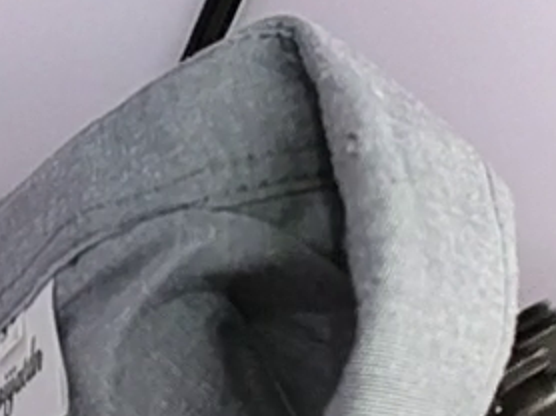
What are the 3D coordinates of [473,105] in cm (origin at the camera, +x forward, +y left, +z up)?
(67.1, -19.7, 10.3)

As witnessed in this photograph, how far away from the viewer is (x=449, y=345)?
0.080 metres

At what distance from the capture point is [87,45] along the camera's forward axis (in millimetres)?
683

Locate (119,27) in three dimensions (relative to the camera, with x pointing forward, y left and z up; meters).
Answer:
(0.706, 0.171, 0.193)

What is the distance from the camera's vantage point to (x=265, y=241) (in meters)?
0.116

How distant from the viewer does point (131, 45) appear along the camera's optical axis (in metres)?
0.741

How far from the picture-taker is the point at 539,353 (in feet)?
0.487

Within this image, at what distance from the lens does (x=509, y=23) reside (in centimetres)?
63.0

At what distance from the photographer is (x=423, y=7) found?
26.64 inches

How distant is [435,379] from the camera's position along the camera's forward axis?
80 millimetres

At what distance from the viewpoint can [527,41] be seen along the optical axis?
624mm
